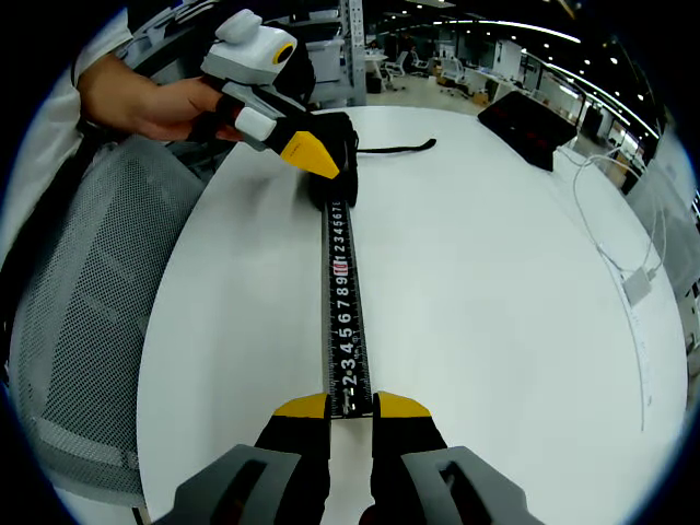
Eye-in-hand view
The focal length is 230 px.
For this image, is the camera closer to the point at x=477, y=450 or not, when compared with the case @ x=334, y=153? Reply YES or NO.
Answer: YES.
Can you tell how far the point at x=381, y=152 is from the camera in cm?
Answer: Approx. 27.6 cm.
